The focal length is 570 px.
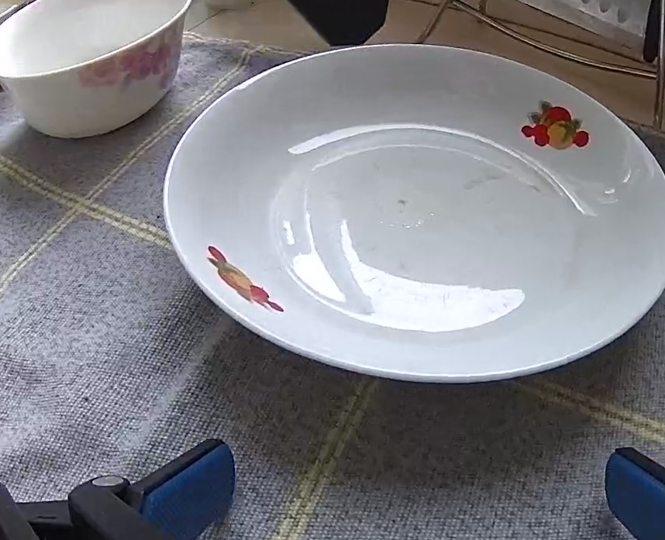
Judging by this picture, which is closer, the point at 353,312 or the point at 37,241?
the point at 353,312

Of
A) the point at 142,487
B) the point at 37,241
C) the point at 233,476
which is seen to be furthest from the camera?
the point at 37,241

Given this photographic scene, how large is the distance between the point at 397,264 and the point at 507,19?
0.200 meters

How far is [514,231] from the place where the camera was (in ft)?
0.687

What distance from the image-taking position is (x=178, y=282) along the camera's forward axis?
202 mm

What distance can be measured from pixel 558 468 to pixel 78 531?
0.128 m

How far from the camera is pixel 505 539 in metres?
0.138

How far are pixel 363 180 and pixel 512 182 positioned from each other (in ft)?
0.199

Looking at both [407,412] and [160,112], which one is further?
[160,112]

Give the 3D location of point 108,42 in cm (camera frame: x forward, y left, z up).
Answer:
(29.3, 12.9, 12.8)

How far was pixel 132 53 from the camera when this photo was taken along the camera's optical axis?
0.758 feet

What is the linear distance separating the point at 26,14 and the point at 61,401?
220mm

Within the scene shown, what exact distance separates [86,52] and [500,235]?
9.68 inches

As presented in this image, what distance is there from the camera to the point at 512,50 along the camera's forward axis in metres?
0.318

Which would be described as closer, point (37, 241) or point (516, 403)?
point (516, 403)

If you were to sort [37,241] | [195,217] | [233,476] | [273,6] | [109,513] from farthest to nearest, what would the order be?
[273,6]
[37,241]
[195,217]
[233,476]
[109,513]

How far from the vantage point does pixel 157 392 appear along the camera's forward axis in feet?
0.574

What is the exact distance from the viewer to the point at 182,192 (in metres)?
0.191

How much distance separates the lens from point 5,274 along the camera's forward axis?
0.212m

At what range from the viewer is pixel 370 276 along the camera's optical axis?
7.73 inches

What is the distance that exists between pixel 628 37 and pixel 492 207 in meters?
0.122

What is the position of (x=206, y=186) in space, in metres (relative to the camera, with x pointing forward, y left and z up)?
(0.203, 0.045, 0.030)

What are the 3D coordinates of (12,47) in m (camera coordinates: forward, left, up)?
(0.257, 0.172, 0.118)
